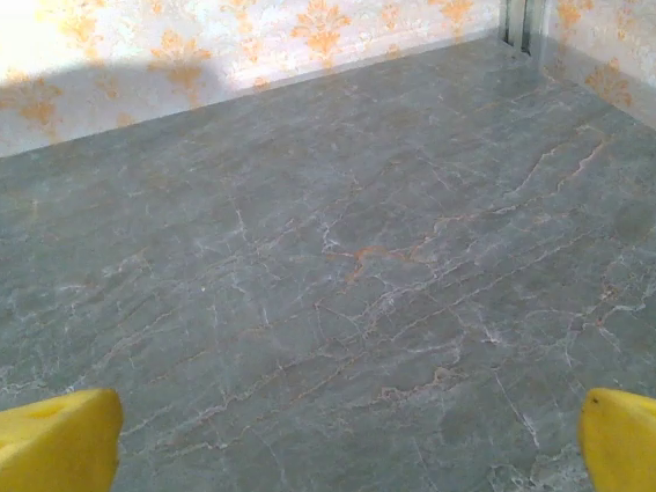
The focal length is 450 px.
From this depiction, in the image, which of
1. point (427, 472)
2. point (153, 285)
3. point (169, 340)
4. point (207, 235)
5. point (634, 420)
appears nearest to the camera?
point (634, 420)

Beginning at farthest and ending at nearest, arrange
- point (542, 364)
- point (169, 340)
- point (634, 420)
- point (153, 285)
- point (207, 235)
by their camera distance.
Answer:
point (207, 235) → point (153, 285) → point (169, 340) → point (542, 364) → point (634, 420)

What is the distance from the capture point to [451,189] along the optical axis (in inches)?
10.71

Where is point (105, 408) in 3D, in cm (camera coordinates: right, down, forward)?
(-4.3, 3.2, 9.0)

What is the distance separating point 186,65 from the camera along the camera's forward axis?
0.444 meters

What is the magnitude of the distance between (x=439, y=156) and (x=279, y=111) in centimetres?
16.5

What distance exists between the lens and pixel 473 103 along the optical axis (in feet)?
1.145

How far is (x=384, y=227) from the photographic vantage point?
0.257 m

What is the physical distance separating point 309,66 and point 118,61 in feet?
0.597

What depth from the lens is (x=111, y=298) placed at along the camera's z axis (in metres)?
0.255

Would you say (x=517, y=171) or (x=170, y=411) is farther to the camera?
(x=517, y=171)

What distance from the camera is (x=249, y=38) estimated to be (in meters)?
0.441

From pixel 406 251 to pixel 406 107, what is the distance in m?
0.172

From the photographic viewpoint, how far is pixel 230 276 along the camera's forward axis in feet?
0.821

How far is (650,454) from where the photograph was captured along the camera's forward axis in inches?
2.79

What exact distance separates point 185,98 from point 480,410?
1.349ft

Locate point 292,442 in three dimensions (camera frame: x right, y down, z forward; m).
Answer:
(-0.014, 0.075, 0.173)

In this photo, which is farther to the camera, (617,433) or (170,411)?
(170,411)

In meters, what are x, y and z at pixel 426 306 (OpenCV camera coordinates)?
(0.046, 0.028, 0.210)

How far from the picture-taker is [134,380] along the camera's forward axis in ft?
0.688

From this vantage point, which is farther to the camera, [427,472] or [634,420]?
[427,472]

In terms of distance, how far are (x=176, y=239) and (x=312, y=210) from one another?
0.087 metres

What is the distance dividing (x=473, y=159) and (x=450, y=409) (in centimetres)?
17.7
